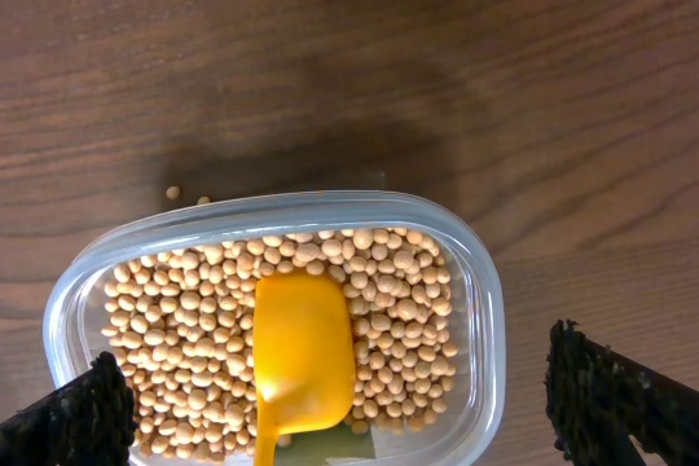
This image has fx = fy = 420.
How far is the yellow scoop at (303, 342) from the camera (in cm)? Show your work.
Physical size ~ 6.0 cm
Edges: (302, 273), (305, 430)
Apparent size = sqrt((305 - 302)**2 + (430 - 273)**2) = 157 px
Depth = focal length * physical size / apparent size = 420 * 6.0 / 157 = 16.1 cm
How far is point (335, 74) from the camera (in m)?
0.20
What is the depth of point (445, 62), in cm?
19.5
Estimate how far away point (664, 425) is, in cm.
6.3
